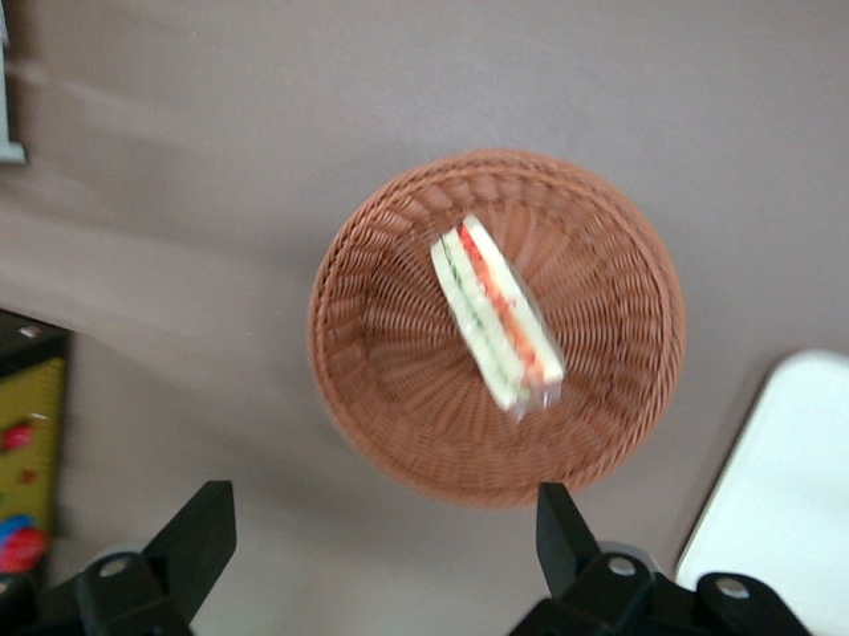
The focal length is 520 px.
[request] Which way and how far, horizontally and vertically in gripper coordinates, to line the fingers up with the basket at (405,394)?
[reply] Left: 0.7 cm, then down: 6.1 cm.
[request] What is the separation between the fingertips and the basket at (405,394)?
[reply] 30.5 cm.
